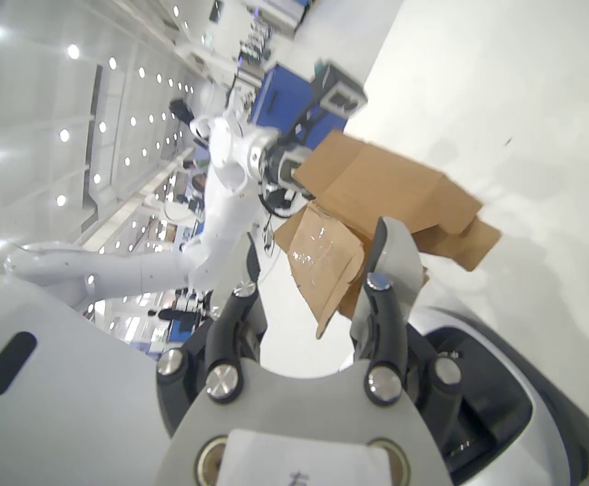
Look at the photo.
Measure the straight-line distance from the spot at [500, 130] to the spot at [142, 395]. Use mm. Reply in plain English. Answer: The distance separating the spot at [500, 130] and the spot at [142, 395] is roughly 585 millimeters.
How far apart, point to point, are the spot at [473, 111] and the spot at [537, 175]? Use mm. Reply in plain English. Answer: Measured point to point, the spot at [473, 111] and the spot at [537, 175] are 153 millimeters apart.
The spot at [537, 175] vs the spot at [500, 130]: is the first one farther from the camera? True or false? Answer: false
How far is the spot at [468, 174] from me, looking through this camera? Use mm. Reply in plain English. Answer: From the lens, the spot at [468, 174] is about 324 millimeters away.
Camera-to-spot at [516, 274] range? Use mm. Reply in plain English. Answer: The spot at [516, 274] has a depth from the camera of 247 millimeters.
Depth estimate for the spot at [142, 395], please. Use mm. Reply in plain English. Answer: In this image, the depth of the spot at [142, 395] is roughly 259 millimeters.
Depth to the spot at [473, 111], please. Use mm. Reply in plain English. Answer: The range from the camera to the spot at [473, 111] is 338 millimeters.
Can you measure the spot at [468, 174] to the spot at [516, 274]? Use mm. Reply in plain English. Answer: A straight line from the spot at [468, 174] to the spot at [516, 274] would be 156 millimeters long.
